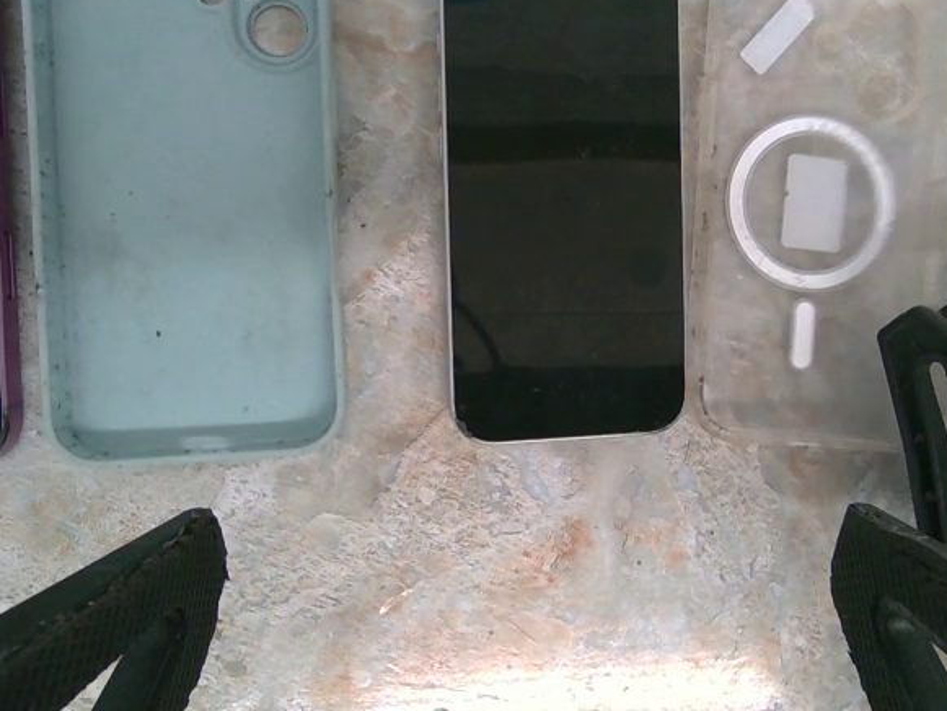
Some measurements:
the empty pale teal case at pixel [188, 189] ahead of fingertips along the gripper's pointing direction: 3.9 in
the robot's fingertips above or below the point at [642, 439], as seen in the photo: below
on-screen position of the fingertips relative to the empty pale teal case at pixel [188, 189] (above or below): below
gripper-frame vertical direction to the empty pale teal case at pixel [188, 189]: up
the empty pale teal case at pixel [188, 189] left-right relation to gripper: left
